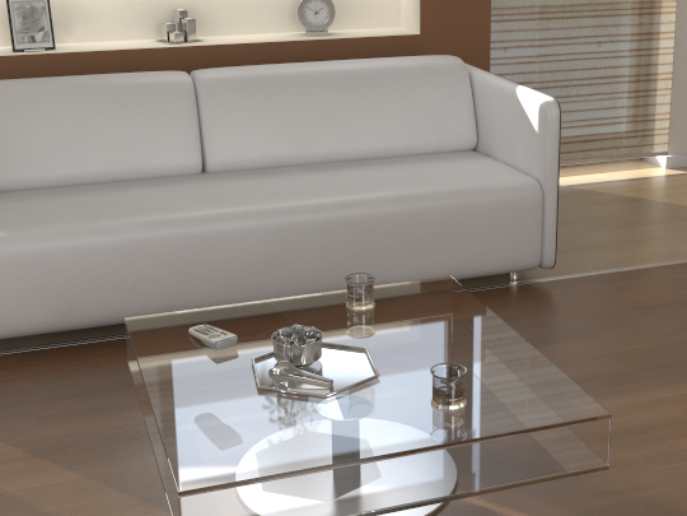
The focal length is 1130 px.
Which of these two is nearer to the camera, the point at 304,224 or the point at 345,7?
the point at 304,224

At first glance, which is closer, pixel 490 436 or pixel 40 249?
pixel 490 436

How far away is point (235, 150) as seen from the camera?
4.04m

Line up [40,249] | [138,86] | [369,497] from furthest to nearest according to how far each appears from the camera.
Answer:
1. [138,86]
2. [40,249]
3. [369,497]

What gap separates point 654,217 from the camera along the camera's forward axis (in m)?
4.67

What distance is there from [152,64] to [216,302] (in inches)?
52.2

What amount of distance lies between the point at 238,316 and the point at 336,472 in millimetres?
808

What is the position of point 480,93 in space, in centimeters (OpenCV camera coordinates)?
(52, -62, 424)

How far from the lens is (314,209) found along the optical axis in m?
3.60

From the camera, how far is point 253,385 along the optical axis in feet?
8.33

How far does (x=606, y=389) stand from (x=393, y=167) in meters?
1.26

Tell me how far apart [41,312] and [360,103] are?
4.62 ft

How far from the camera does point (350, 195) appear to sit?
12.0ft

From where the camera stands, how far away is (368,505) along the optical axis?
2.25 metres

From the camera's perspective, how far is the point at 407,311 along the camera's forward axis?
2.93m

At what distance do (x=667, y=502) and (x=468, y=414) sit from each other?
0.57 metres

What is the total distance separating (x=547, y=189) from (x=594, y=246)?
0.61 meters

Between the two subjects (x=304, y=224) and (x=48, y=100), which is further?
(x=48, y=100)

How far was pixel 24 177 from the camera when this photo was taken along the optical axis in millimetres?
3850

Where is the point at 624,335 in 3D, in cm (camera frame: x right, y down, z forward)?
(88, 24, 350)

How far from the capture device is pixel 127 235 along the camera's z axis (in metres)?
3.44

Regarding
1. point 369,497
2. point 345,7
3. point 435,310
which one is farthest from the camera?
point 345,7

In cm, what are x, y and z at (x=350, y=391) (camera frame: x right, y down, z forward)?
(2, 29, 249)
